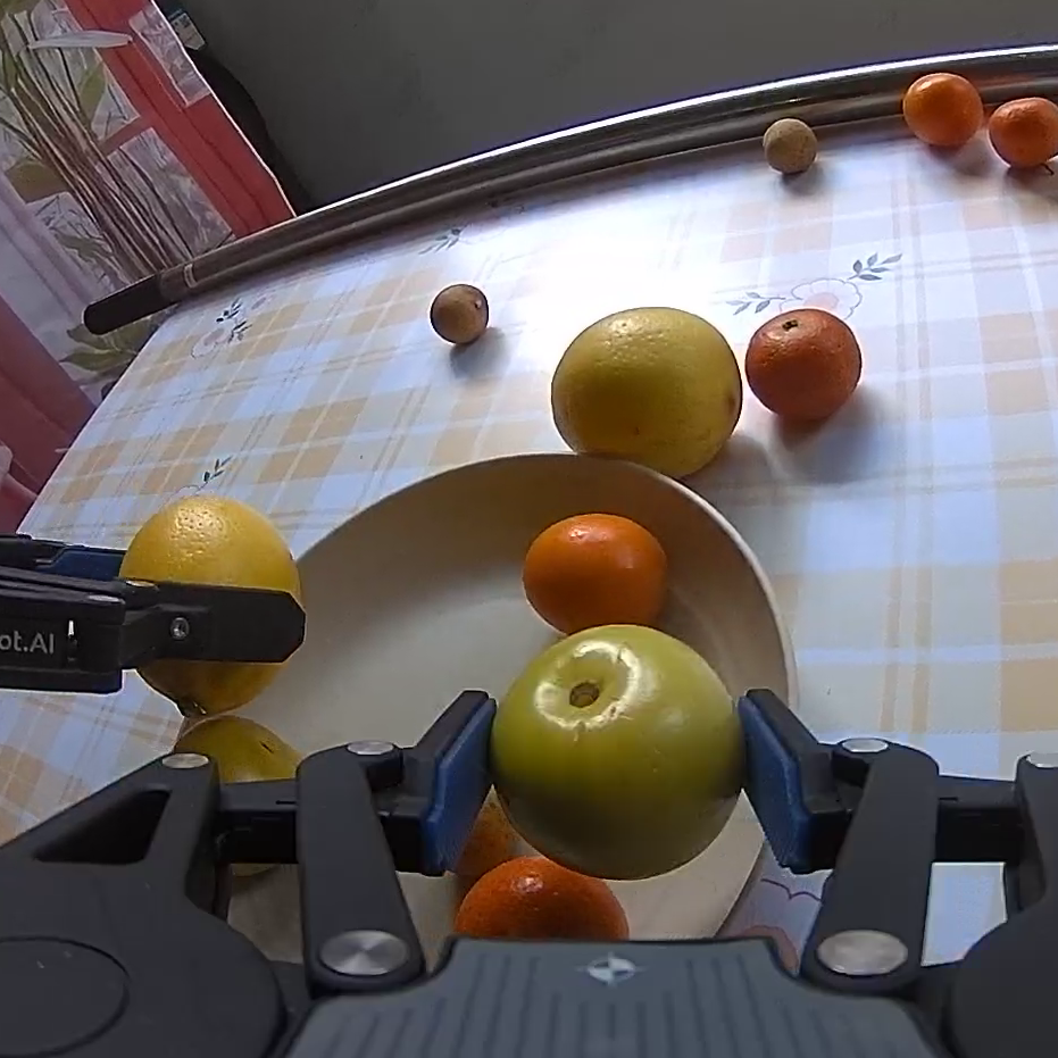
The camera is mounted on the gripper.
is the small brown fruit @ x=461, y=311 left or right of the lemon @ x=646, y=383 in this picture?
left

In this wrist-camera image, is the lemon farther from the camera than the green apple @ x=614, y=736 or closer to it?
farther

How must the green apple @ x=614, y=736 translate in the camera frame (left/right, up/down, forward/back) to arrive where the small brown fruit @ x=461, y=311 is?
left 67 millimetres, then up 118 millimetres, then forward 249 millimetres

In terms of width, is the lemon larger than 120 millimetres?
no

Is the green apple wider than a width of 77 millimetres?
no

